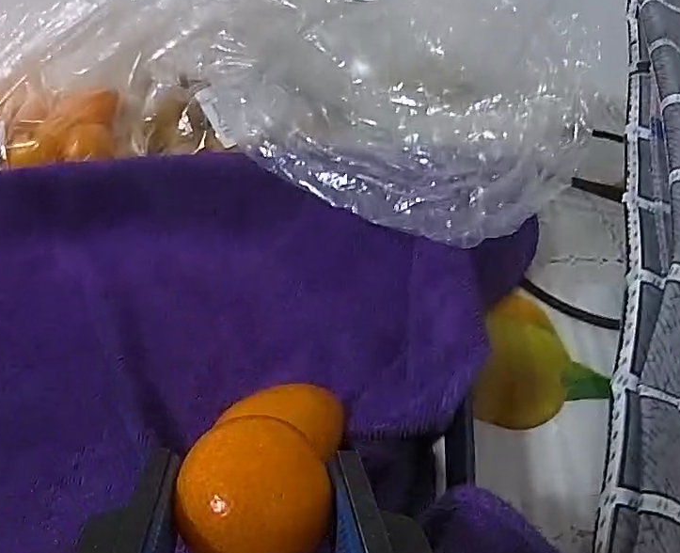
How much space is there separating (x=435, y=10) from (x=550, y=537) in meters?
0.203

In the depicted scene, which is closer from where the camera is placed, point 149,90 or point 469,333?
point 469,333

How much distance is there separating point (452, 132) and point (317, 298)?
0.087 m

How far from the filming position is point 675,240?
18.1 centimetres

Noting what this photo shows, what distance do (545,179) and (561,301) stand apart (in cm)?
5.2

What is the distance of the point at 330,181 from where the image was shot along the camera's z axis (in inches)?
8.68

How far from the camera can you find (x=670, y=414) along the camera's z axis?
154 millimetres

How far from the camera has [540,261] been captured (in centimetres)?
23.8

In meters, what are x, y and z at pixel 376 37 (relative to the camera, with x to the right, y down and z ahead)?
(0.019, -0.108, 0.247)

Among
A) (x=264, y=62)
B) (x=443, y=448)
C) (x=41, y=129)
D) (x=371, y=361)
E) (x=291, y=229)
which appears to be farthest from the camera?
(x=41, y=129)

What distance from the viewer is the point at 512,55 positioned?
0.215 metres

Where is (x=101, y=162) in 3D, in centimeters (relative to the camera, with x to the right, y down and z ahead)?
(-10.9, -5.5, 24.8)

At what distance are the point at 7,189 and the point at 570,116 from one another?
259 millimetres

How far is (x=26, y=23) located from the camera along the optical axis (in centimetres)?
31.9

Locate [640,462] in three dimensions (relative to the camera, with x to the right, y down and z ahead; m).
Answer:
(0.088, 0.050, 0.144)

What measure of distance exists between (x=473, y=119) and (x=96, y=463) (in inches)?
7.49

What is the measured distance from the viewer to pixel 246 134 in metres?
0.248

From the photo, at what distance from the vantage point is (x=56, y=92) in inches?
12.49

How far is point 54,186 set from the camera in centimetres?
25.0

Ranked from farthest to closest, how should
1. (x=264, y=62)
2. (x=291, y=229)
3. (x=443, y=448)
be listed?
(x=264, y=62) > (x=291, y=229) > (x=443, y=448)

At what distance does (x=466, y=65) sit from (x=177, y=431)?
7.15 inches

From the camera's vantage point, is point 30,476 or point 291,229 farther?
point 291,229

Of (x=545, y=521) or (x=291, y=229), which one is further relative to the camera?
(x=291, y=229)
